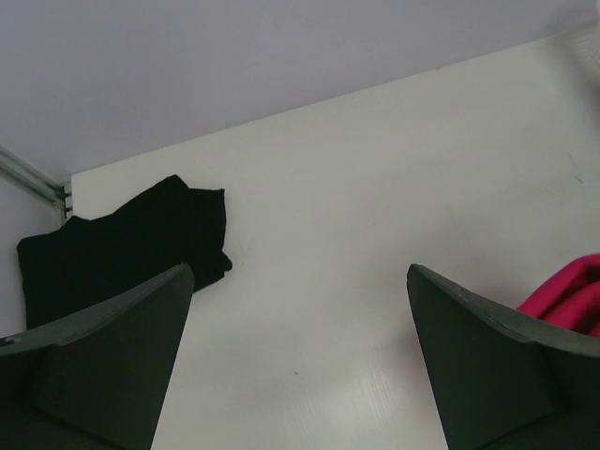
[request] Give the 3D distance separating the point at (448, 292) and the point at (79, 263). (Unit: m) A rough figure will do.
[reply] About 0.59 metres.
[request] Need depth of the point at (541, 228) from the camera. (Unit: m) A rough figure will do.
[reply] About 0.55 metres.
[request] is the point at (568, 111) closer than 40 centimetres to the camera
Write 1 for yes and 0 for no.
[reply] 0
